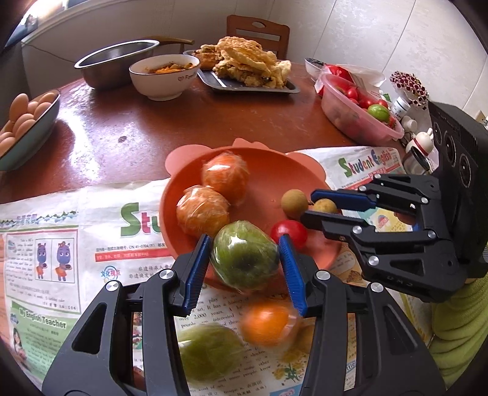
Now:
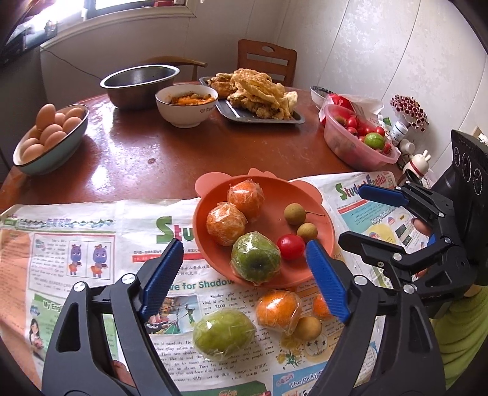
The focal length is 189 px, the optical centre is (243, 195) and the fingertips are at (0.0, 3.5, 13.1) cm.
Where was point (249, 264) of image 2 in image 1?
[233, 262]
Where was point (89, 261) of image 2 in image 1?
[53, 262]
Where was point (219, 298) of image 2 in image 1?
[198, 305]
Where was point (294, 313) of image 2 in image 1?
[289, 322]
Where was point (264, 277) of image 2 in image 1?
[255, 282]
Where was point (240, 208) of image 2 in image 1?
[220, 190]
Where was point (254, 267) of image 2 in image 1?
[240, 268]
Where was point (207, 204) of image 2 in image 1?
[178, 185]
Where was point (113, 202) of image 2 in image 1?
[76, 190]
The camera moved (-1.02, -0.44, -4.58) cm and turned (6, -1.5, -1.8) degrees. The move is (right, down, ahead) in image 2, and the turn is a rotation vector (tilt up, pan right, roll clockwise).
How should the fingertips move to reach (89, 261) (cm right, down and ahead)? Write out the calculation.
In image 1: (53, 262)
Lens distortion: too large to triangulate
Estimated depth: about 13.8 cm
Right of the camera: about -16.2 cm
Down from the camera: about 6.9 cm
Offset = (right, down, depth) - fingertips = (-16.2, 6.9, 13.8) - (0.0, 3.5, 13.1) = (-16.2, 3.4, 0.7) cm
Would closing now pinch that exact spot? no
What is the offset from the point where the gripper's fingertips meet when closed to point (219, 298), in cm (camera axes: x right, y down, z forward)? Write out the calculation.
In image 1: (198, 305)
Lens distortion: large, but it has little effect on this depth
Without the rotation = (198, 305) rotated by (-6, 1.5, 1.8) degrees = (196, 331)
Parallax in y = 331 - 298 = 33 px
Pixels from centre = 331 - 195 = 136 px
Depth = (focal length * move down - pixels from centre * move ahead) / parallax = (189 * (-0.44) - 136 * (-4.58)) / 33 = (-83.16 - (-622.88)) / 33 = 539.72 / 33 = 16.4 cm
Right of the camera: about -2.4 cm
Down from the camera: about 10.1 cm
Offset = (right, down, depth) - fingertips = (-2.4, 10.1, 16.4) - (0.0, 3.5, 13.1) = (-2.4, 6.6, 3.3) cm
Would closing now pinch that exact spot? no
